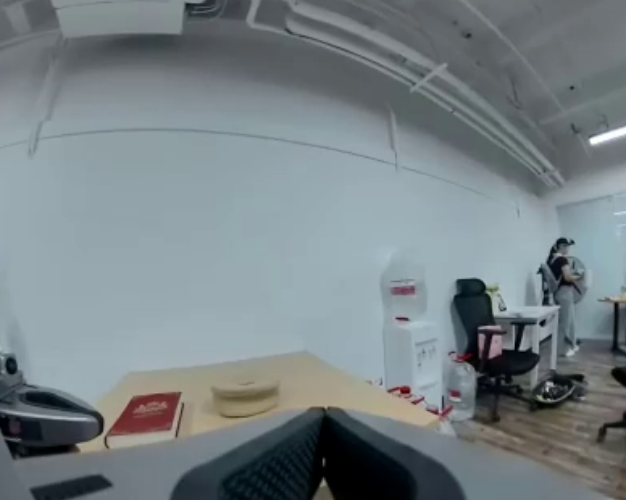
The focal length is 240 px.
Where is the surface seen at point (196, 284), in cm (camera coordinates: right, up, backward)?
(-64.1, -17.6, -125.4)

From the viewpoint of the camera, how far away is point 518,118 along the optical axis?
246.8 cm

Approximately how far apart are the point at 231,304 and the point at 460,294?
77.24 inches

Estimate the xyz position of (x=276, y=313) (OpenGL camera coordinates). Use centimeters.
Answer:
(-21.8, -37.4, -139.7)

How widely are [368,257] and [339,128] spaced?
41.16 inches

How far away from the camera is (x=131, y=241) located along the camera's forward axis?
115.9 cm

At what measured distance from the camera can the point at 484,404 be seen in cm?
160.3

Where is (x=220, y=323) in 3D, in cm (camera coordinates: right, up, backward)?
(-51.9, -39.6, -126.1)

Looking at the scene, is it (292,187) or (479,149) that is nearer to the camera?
(292,187)

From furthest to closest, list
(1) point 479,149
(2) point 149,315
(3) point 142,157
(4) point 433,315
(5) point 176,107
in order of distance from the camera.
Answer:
(1) point 479,149
(4) point 433,315
(5) point 176,107
(3) point 142,157
(2) point 149,315

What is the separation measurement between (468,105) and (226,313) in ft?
9.161

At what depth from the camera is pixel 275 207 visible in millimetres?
1523

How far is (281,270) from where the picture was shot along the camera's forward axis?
1.462 metres

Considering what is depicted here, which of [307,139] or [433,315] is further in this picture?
[433,315]

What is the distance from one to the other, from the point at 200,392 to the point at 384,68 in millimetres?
2387

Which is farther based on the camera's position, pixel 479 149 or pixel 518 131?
pixel 479 149

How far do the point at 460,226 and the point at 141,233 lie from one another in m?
2.673

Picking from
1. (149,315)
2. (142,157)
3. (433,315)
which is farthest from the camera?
(433,315)

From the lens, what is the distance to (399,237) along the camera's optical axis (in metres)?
1.887

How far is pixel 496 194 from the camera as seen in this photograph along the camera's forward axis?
2.775m

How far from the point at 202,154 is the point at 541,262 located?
195.57 inches

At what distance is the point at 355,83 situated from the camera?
206.4 cm

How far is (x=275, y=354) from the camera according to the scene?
1342 mm
